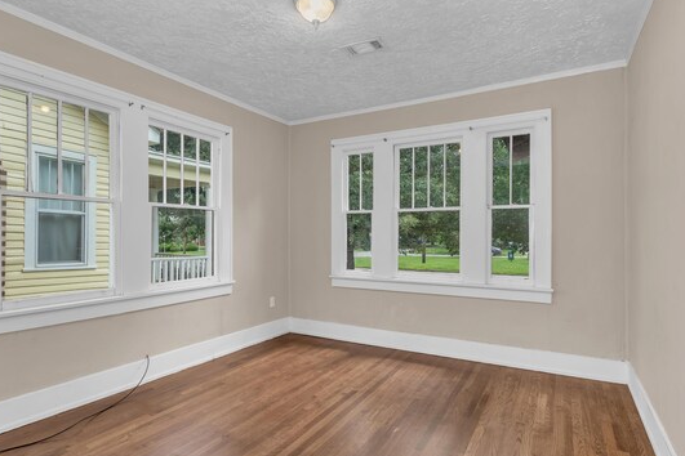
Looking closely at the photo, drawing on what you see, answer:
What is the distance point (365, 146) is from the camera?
475cm

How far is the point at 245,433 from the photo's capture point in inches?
101

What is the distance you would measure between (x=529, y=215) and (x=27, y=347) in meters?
4.29

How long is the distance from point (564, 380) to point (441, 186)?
223 centimetres

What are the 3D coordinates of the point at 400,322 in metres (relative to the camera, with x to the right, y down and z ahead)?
(0.67, 1.10, 4.42)

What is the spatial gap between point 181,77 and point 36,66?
3.96 ft

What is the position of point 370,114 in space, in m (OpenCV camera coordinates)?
(0.35, -1.37, 4.69)

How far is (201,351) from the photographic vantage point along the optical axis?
3.99m

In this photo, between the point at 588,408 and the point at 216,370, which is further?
the point at 216,370

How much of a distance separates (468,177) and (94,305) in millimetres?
3616

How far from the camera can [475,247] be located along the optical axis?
4.02 metres

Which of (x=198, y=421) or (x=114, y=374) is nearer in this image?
(x=198, y=421)

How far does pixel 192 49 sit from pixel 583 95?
3.47 meters

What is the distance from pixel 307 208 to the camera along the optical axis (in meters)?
5.14

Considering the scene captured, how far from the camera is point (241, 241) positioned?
4531 millimetres

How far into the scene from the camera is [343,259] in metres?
4.94

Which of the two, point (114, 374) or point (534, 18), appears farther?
point (114, 374)

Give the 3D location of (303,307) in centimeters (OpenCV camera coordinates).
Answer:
(-50, 105, 512)

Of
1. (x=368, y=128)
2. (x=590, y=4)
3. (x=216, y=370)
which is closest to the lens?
(x=590, y=4)

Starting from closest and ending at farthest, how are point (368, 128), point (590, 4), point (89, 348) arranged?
point (590, 4) < point (89, 348) < point (368, 128)

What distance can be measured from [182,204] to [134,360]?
1497 millimetres

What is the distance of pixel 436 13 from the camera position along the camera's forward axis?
106 inches

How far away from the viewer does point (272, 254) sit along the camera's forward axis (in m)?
4.98
